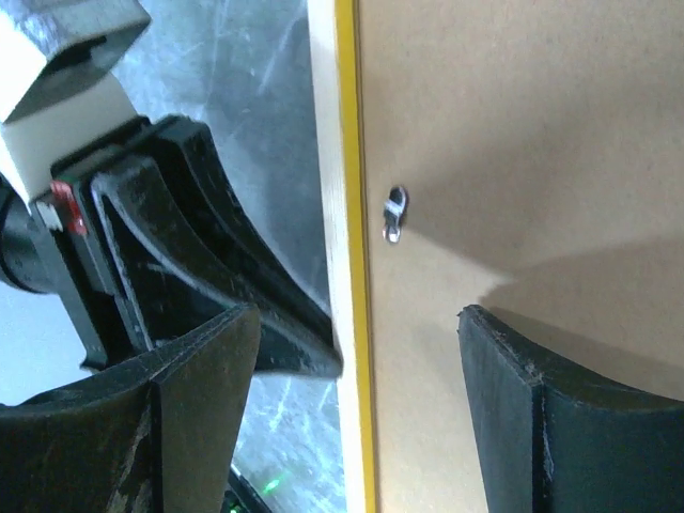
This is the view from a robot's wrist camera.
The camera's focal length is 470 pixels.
Question: Which is the far one, the spot at pixel (136, 400) or the spot at pixel (339, 62)?
Answer: The spot at pixel (339, 62), I'd say.

Question: Find how much deeper the spot at pixel (226, 70) is than the spot at pixel (172, 359) in this image. Measure in centimetres.
Answer: I'd say 15.0 centimetres.

Question: Tell me the distance from the camera to the spot at pixel (201, 197). Measure in centimetres.
Answer: Estimated at 19.1 centimetres.

Question: how far away is the spot at pixel (339, 62) from the spot at pixel (166, 179)
Measure in centimetres.
Answer: Best guess: 8.2 centimetres.

